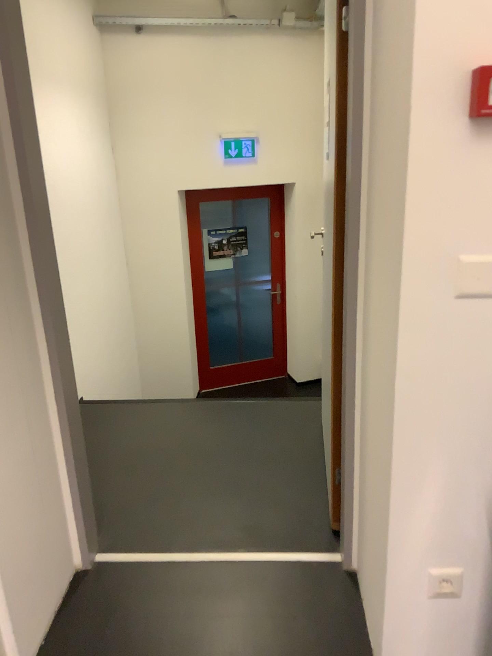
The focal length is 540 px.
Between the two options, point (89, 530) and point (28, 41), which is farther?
point (28, 41)

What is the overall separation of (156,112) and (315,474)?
3369mm

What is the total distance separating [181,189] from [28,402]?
3.45 metres

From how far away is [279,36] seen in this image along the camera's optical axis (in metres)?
4.70

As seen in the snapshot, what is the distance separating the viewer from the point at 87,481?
195 centimetres

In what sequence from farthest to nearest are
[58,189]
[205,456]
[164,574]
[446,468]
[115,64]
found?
[115,64] > [58,189] > [205,456] > [164,574] > [446,468]

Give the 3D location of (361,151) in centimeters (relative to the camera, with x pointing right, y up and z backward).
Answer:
(32, 46, -148)

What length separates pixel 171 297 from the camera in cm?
493

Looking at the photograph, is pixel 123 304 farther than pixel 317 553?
Yes

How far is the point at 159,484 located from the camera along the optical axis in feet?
7.91

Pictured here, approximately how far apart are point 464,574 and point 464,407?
1.50ft

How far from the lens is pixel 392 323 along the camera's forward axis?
1.22 metres

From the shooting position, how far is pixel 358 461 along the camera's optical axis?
1687 millimetres

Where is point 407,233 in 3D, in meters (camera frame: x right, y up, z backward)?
(0.33, 0.18, -1.09)

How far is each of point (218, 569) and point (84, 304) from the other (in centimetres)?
239

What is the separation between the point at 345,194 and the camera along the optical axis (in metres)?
1.69

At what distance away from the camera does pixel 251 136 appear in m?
4.85

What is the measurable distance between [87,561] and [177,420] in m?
1.12

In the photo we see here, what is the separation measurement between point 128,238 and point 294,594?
358 centimetres

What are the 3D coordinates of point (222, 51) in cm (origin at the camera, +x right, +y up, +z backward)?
(-19, 228, -457)

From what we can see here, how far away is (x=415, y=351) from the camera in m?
1.16

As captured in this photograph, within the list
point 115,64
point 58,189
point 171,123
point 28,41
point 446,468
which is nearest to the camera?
point 446,468

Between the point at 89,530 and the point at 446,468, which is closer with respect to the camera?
the point at 446,468
